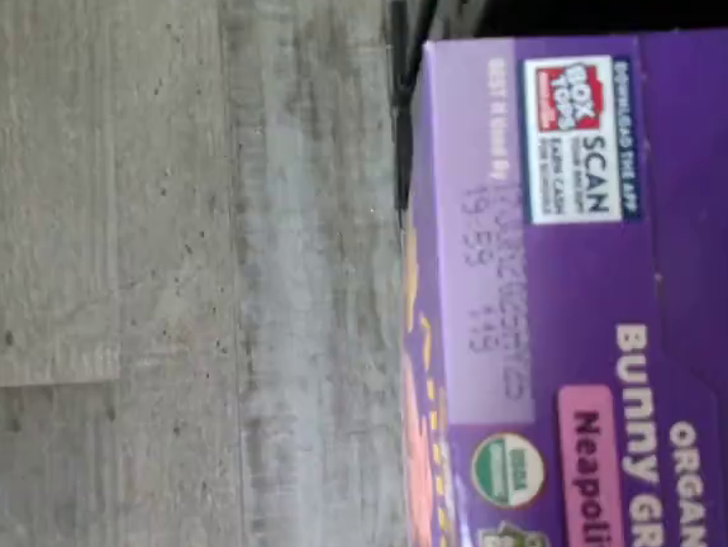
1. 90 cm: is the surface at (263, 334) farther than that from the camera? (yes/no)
no
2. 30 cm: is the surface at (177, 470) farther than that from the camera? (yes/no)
yes
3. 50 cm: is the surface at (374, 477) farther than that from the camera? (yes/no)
no
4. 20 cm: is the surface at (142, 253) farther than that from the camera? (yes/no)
yes
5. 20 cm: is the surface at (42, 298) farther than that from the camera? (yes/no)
yes
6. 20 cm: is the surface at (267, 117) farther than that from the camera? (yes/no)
yes
